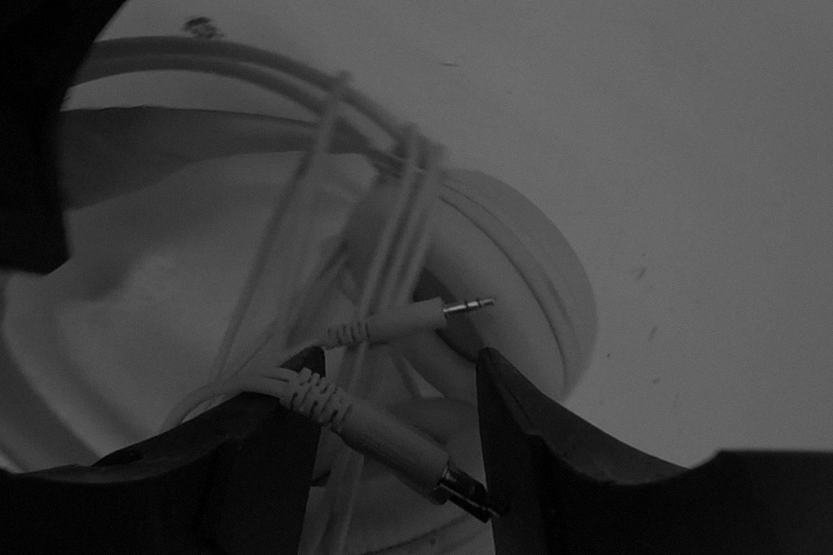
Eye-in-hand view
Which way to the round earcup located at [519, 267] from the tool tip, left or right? Right
